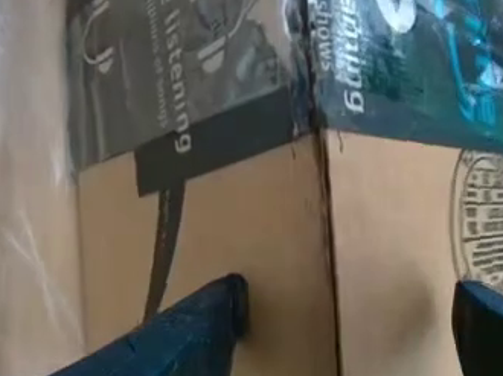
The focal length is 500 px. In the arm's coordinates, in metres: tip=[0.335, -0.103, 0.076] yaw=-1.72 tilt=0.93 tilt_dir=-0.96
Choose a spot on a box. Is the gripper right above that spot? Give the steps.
Box: pixel (348, 137)
Going straight down, the gripper lands at: (334, 306)
Gap right in the image ≈ -0.013 m (measured in the arm's xy plane; from this camera angle, the point appears right of the landing spot)
Gap up in the image ≈ 0.032 m
Image right, in the arm's axes = (cos(yaw), sin(yaw)) = (cos(-1.72), sin(-1.72)) = (-0.149, -0.989)
Image up, in the arm's axes = (-sin(yaw), cos(yaw)) = (0.989, -0.149)
Move = gap right * image right + gap up * image up = -0.013 * (-0.149, -0.989) + 0.032 * (0.989, -0.149) = (0.034, 0.008) m
Target = tip + move = (0.335, -0.103) + (0.034, 0.008) = (0.369, -0.095) m
Length of the move = sqrt(0.034^2 + 0.008^2) = 0.035 m
Lined up (within 0.02 m)? 0.035 >= 0.02, so no
